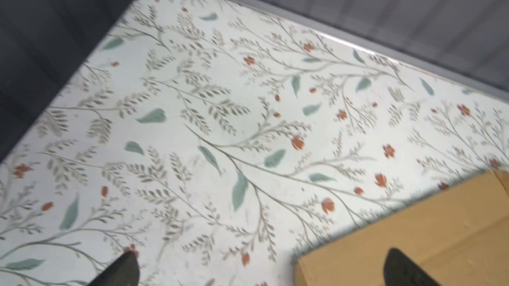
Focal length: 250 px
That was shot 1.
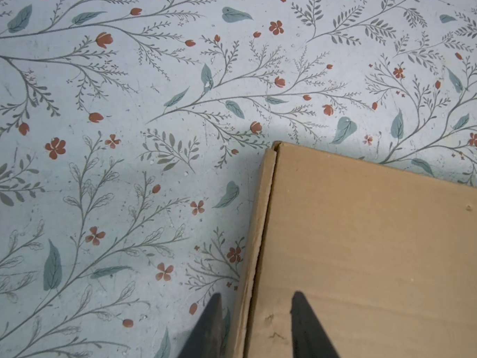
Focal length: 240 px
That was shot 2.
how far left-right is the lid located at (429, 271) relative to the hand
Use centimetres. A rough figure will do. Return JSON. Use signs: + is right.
{"right_cm": 12}
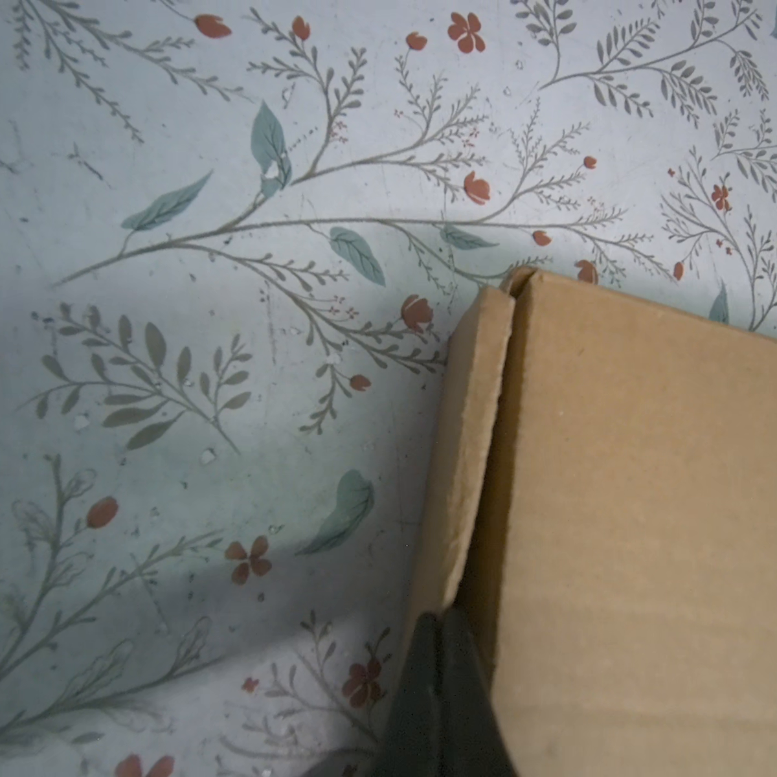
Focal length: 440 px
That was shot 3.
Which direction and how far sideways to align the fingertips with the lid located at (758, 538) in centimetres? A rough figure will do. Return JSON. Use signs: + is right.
{"right_cm": 10}
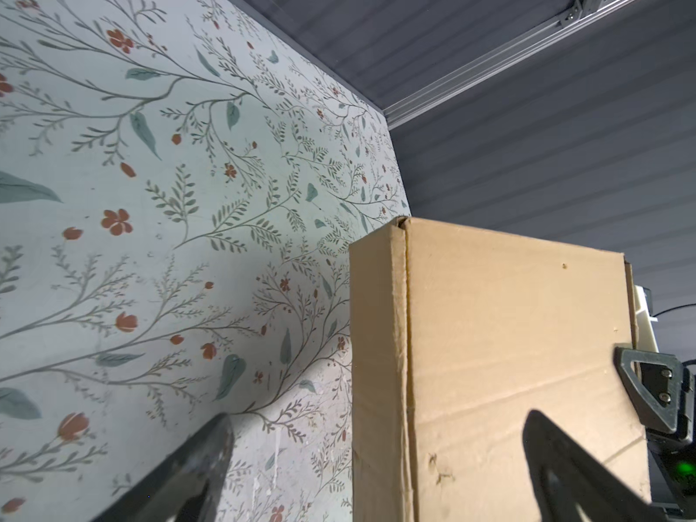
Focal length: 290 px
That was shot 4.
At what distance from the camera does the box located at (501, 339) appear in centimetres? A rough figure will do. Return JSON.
{"estimate_cm": 17}
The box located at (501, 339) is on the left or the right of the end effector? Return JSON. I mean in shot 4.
{"estimate": "right"}
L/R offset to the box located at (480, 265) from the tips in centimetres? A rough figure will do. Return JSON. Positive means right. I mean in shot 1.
{"right_cm": 24}
